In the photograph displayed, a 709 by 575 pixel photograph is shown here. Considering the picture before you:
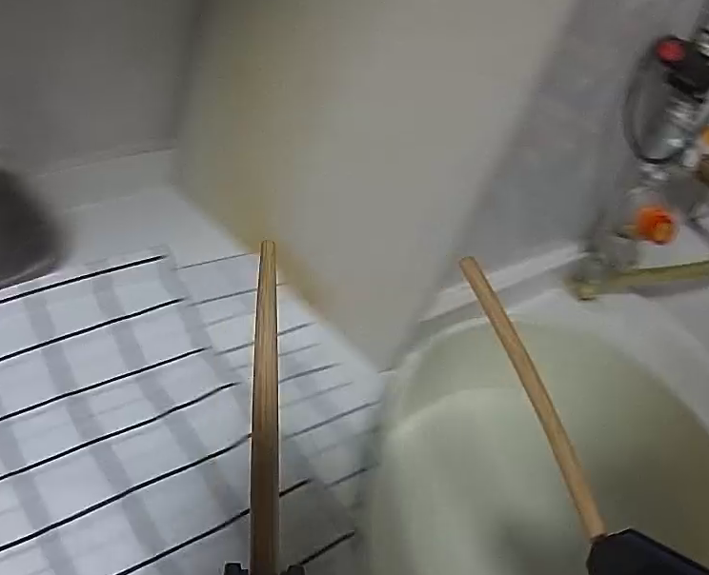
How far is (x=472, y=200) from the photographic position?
0.331 m

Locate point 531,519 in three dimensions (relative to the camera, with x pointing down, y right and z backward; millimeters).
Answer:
(131, 109, -317)

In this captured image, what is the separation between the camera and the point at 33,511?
245 millimetres

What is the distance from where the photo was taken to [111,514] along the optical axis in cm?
25.9

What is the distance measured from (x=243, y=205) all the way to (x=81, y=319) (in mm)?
168

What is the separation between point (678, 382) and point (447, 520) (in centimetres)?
40.1

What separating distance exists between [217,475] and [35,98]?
1.035 ft

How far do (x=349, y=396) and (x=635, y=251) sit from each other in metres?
0.335

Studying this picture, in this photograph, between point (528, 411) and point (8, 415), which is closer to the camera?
point (8, 415)

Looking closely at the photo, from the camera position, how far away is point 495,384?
0.390 m

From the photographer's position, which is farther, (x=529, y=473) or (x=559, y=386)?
(x=559, y=386)

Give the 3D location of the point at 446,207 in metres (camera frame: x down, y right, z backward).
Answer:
(-0.049, 0.054, -0.342)

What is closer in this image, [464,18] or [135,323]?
[464,18]

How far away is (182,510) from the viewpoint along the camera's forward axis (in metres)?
0.274

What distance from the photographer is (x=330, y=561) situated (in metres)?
0.277

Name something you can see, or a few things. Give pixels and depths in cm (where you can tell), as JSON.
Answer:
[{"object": "white cutting board", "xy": [386, 37], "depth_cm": 33.5}, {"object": "tap", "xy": [674, 219]}, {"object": "chopstick", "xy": [264, 407]}]

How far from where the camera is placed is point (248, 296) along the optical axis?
40.8 centimetres

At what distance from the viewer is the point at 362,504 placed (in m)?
0.312
